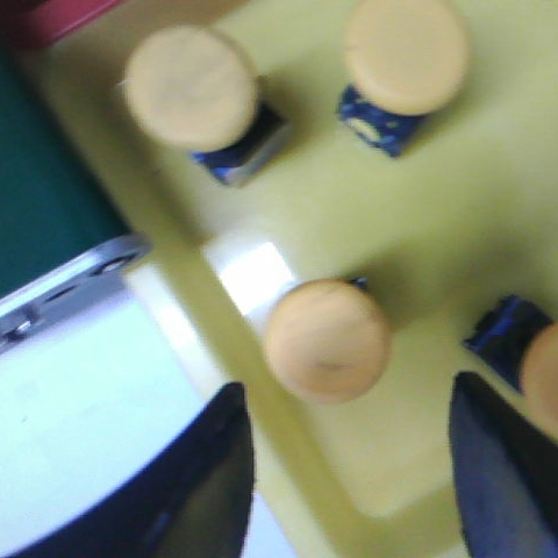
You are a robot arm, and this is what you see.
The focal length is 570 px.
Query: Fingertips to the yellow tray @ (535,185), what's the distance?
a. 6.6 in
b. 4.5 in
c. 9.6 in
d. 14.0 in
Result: a
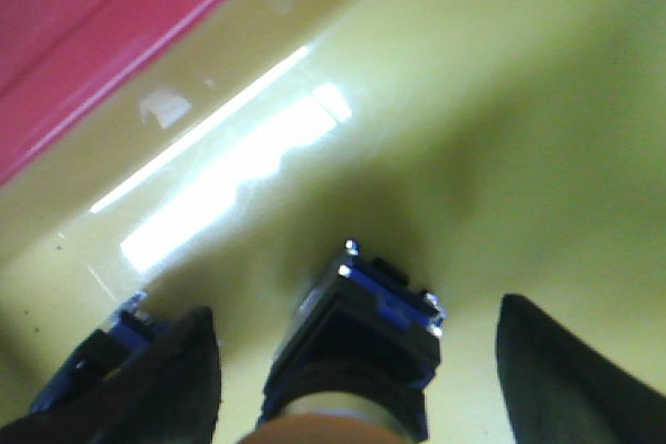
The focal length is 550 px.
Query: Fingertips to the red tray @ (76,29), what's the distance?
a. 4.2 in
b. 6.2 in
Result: a
